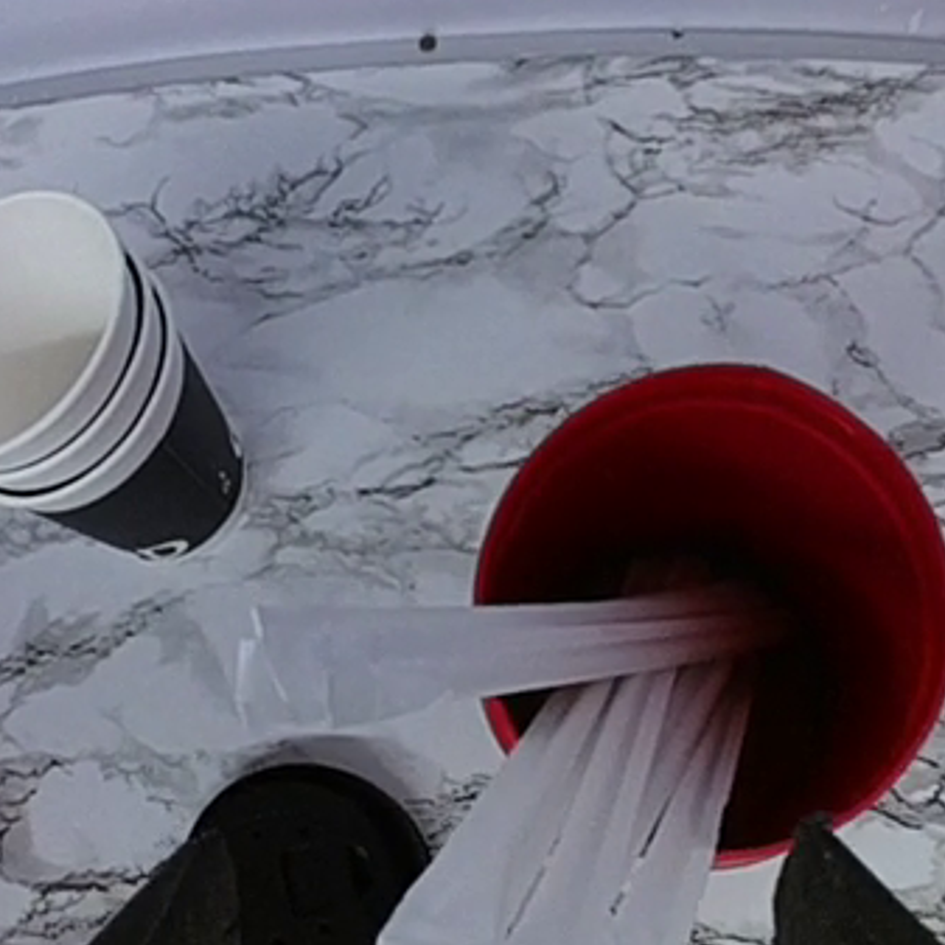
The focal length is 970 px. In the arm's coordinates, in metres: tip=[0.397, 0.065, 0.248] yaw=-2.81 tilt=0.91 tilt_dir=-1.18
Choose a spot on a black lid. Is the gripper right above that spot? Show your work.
Black lid: pixel (329, 853)
Spot straight below the gripper: (529, 874)
Error right in the picture: about -0.074 m
Error up in the picture: about 0.000 m
Picture right, in the arm's axes = (cos(yaw), sin(yaw)) = (cos(-2.81), sin(-2.81)) = (-0.946, -0.326)
Picture up, in the arm's axes = (-sin(yaw), cos(yaw)) = (0.326, -0.946)
Move = error right * picture right + error up * picture up = -0.074 * (-0.946, -0.326) + 0.000 * (0.326, -0.946) = (0.070, 0.024) m
Target = tip + move = (0.397, 0.065) + (0.070, 0.024) = (0.467, 0.089) m
Distance to move = sqrt(0.070^2 + 0.024^2) = 0.074 m
Lined up (within 0.02 m)? 0.074 >= 0.02, so no
